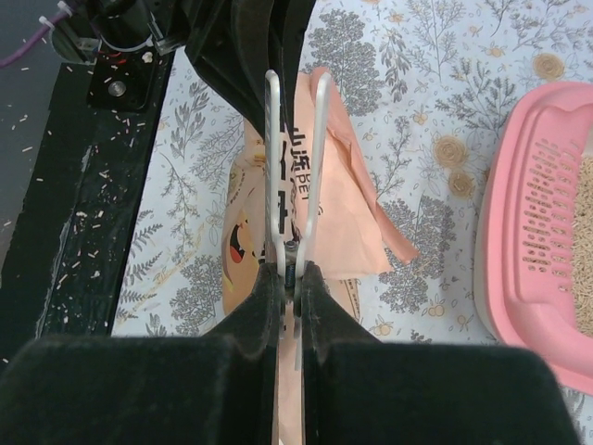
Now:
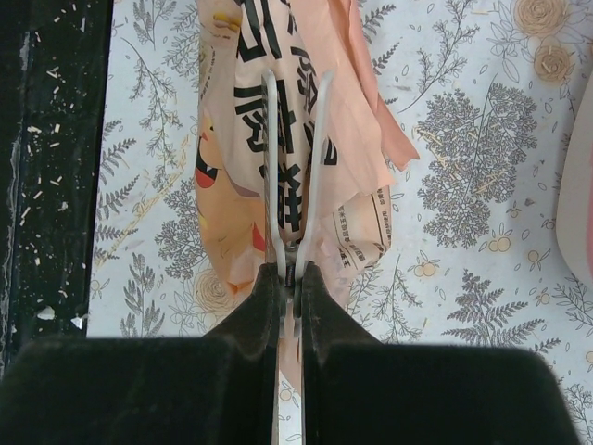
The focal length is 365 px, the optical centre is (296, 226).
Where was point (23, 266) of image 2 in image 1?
[52, 324]
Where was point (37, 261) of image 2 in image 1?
[65, 320]
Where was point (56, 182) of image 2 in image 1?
[93, 255]
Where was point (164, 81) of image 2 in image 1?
[189, 183]
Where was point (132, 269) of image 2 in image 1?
[148, 327]
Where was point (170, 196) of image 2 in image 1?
[185, 268]
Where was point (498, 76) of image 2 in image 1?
[425, 191]
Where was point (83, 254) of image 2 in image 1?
[107, 314]
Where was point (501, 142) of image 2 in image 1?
[432, 235]
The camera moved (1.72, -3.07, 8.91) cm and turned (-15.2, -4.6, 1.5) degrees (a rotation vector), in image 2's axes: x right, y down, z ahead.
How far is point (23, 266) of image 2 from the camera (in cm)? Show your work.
Match in image 1: (52, 324)
Lens distortion: small
With the camera's turn undone = (52, 324) rotated by (15.2, 4.6, -1.5) degrees = (101, 228)
Shift in x = 101 - 23 = 78 px
Pixels from centre = 101 - 296 = -195 px
Depth = (focal length * move right - pixels from centre * move ahead) / shift = (365 * 1.72 - (-195) * 8.91) / 78 = (627.8 - (-1737.45)) / 78 = 2365.25 / 78 = 30.3 cm
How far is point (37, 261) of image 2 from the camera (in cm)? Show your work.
Match in image 1: (65, 320)
Lens distortion: small
With the camera's turn undone = (65, 320) rotated by (15.2, 4.6, -1.5) degrees = (112, 224)
Shift in x = 112 - 37 = 75 px
Pixels from centre = 112 - 296 = -184 px
Depth = (focal length * move right - pixels from centre * move ahead) / shift = (365 * 1.72 - (-184) * 8.91) / 75 = (627.8 - (-1639.44)) / 75 = 2267.24 / 75 = 30.2 cm
